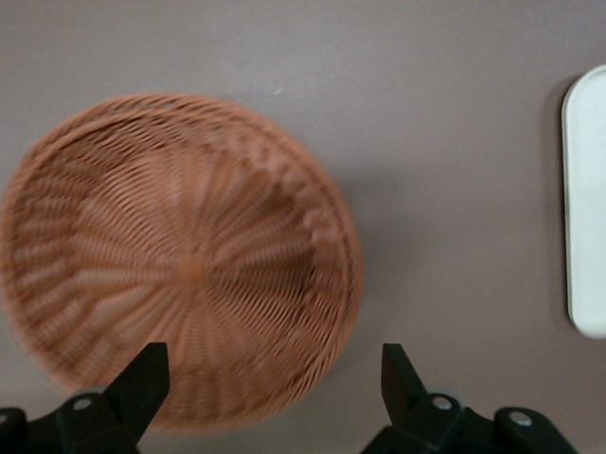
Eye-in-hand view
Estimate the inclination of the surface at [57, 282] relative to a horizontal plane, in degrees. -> 51°
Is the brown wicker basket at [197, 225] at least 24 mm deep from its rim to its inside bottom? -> yes
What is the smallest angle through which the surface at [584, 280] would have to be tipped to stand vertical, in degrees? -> 85°
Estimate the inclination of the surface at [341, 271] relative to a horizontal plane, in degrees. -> 55°
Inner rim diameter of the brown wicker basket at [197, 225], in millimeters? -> 272 mm
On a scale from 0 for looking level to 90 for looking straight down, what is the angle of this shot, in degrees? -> 76°
